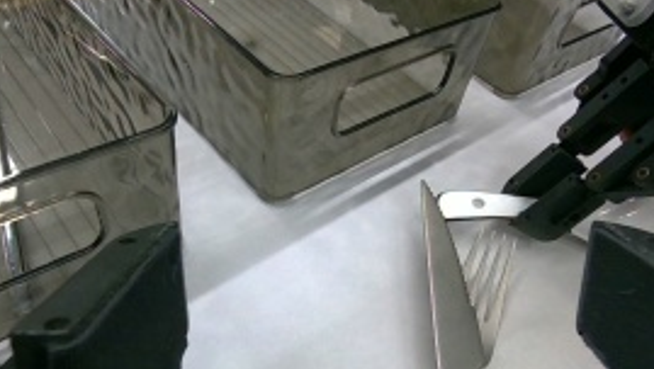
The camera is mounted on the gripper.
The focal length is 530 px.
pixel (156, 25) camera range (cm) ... 28.6
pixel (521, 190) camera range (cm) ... 26.8
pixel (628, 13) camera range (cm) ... 17.4
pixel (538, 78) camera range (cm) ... 37.0
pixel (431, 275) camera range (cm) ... 22.7
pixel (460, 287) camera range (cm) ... 22.7
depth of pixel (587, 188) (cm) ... 23.7
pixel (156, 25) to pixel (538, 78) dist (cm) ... 25.3
